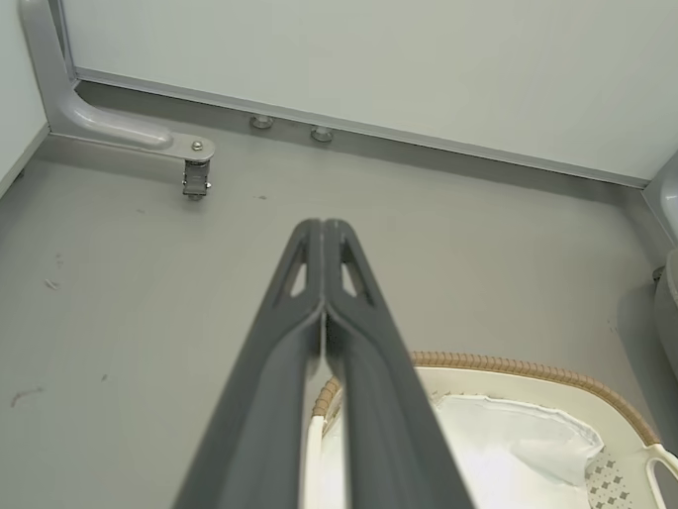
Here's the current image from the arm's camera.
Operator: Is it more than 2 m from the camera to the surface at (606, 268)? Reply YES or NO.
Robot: NO.
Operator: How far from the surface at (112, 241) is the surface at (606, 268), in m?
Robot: About 0.775 m.
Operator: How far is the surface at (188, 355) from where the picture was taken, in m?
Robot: About 0.563 m.
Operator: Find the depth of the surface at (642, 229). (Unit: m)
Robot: About 0.918 m.
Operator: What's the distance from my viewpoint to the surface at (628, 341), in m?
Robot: About 0.727 m.
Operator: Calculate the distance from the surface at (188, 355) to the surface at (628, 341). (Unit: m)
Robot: About 0.624 m.
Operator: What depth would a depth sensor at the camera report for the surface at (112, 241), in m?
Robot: About 0.642 m.
